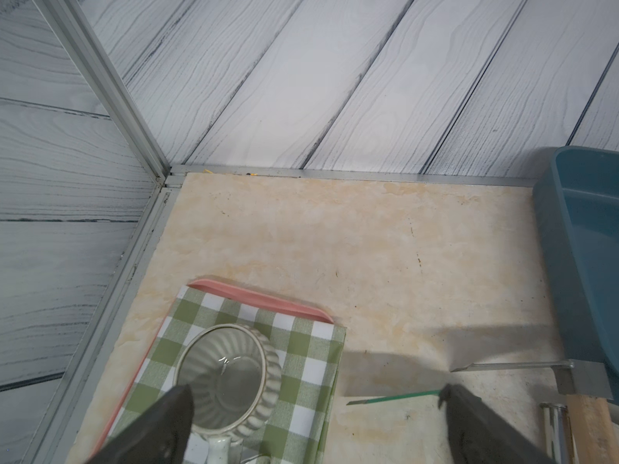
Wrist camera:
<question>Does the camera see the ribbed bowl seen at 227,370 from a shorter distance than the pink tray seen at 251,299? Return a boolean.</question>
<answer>true</answer>
